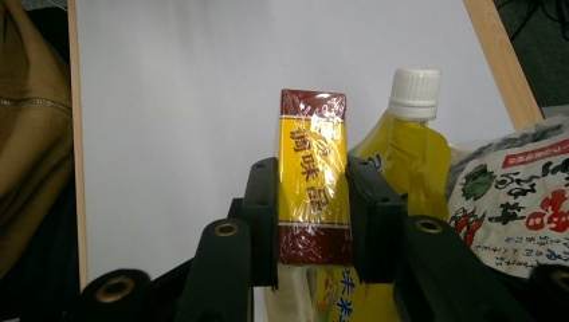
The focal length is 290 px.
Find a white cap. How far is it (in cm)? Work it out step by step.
Pixel: (414, 99)
Edge pixels: (410, 120), (418, 68)
Span in pixels = √((418 - 410)² + (120 - 68)²) = 53 px
Actual span ≈ 2.2 cm
Depth = focal length × actual span / span in pixels = 290 × 2.2 / 53 = 12.0 cm
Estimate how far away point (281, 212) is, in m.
0.095
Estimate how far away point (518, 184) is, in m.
0.191
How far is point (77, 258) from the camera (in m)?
0.325
